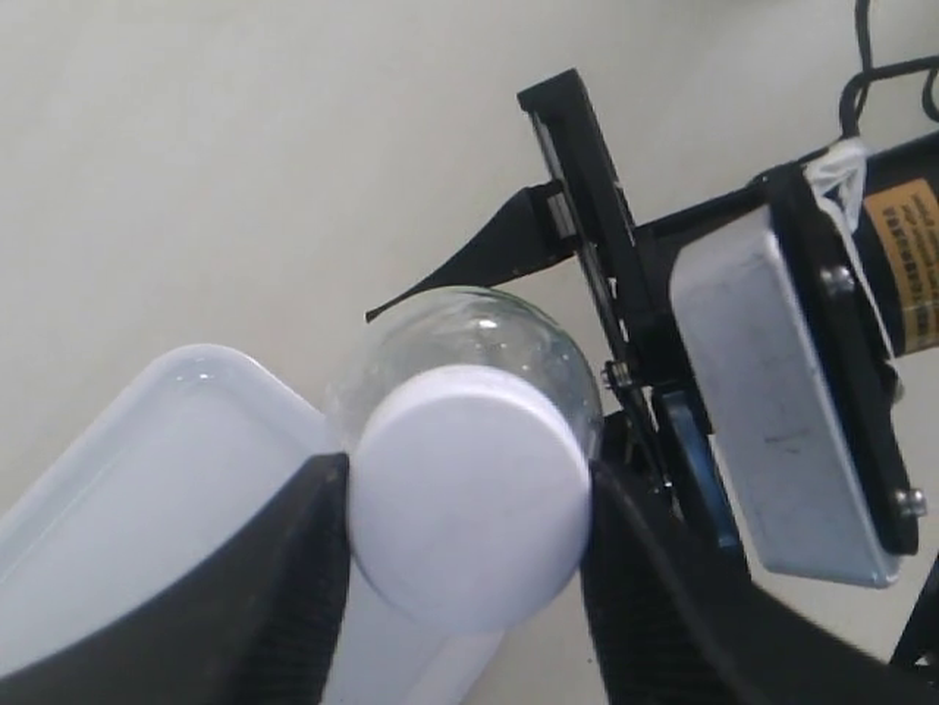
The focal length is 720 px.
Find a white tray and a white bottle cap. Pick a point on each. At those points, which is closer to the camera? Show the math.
White tray: at (197, 444), depth ≈ 31.0 cm
White bottle cap: at (471, 478), depth ≈ 10.6 cm
Depths: 10.6 < 31.0
Closer: white bottle cap
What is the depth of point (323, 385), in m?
0.326
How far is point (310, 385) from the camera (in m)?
0.325
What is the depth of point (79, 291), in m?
0.309
